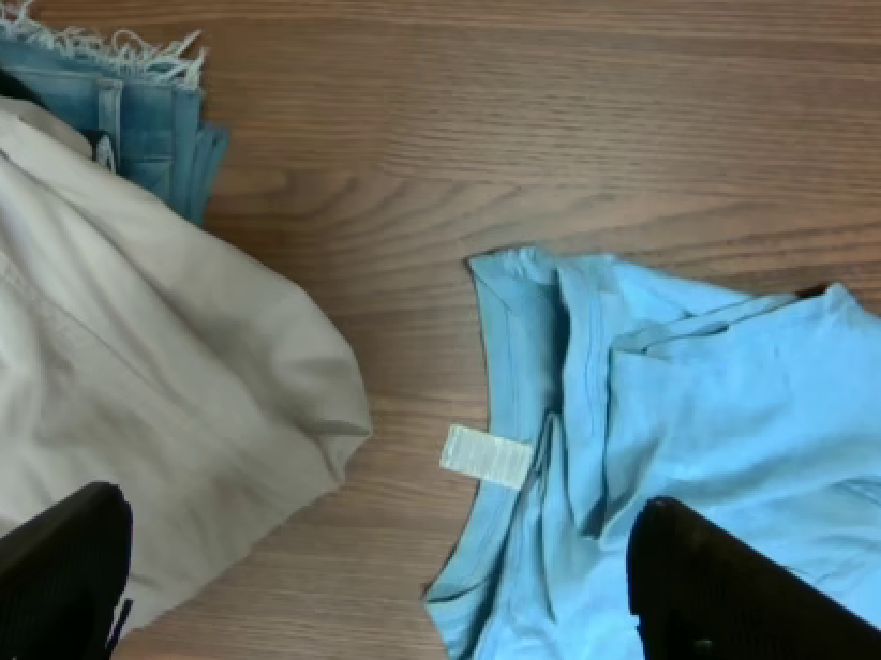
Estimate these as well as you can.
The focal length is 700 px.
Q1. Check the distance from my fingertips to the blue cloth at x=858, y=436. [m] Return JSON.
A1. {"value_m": 0.406}

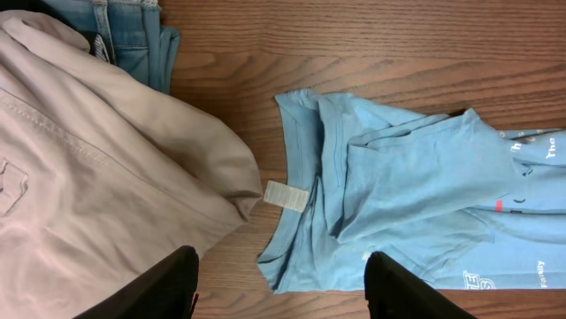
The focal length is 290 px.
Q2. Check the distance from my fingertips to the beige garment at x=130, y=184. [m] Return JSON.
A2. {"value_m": 0.181}

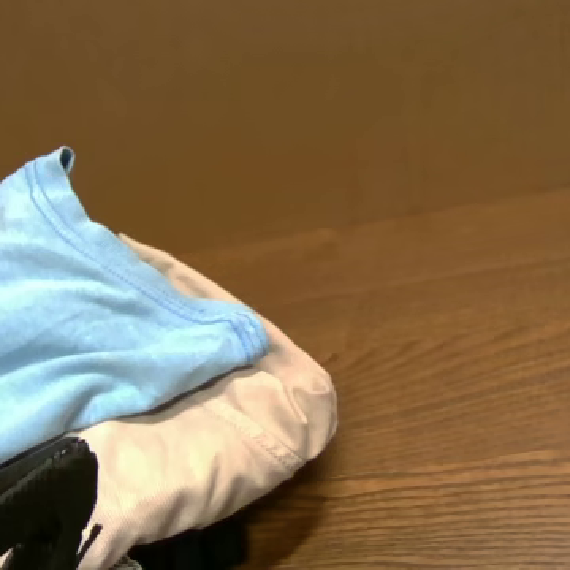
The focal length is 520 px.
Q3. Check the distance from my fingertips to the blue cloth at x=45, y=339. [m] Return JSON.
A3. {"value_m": 0.203}

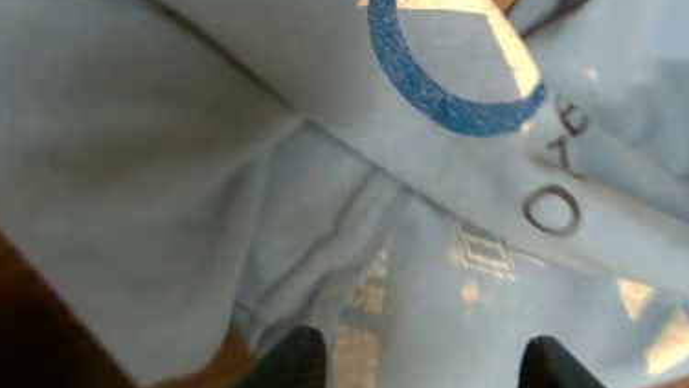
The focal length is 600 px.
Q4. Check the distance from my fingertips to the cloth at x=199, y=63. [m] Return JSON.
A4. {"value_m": 0.128}

